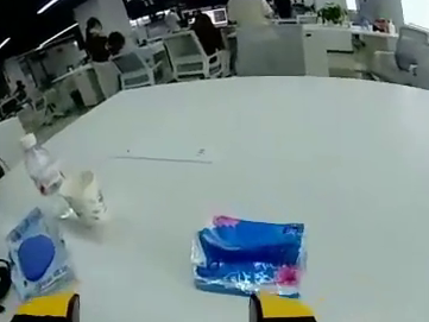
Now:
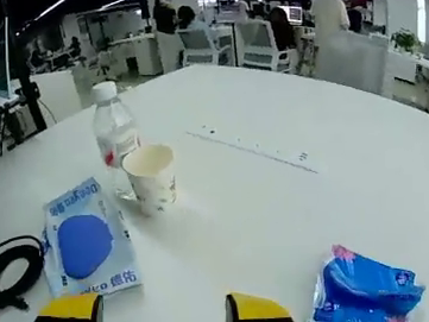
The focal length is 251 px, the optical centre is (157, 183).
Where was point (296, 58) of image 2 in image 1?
[227, 58]
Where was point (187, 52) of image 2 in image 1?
[123, 77]
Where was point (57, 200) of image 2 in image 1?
[14, 230]
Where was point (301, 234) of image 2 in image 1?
[192, 215]
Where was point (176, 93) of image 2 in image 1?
[104, 123]
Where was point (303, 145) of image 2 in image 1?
[204, 143]
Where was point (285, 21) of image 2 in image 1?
[211, 26]
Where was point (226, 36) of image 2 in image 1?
[160, 51]
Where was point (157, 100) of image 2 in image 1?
[88, 133]
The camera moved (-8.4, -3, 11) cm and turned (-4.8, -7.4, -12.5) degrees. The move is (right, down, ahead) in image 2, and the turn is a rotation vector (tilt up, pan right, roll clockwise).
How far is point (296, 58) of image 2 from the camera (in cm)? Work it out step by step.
Match in image 1: (227, 58)
Lens distortion: too large to triangulate
Depth by eye ~ 228.7 cm
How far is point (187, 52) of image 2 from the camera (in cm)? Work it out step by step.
Match in image 1: (123, 77)
Lens distortion: too large to triangulate
Depth by eye ~ 275.8 cm
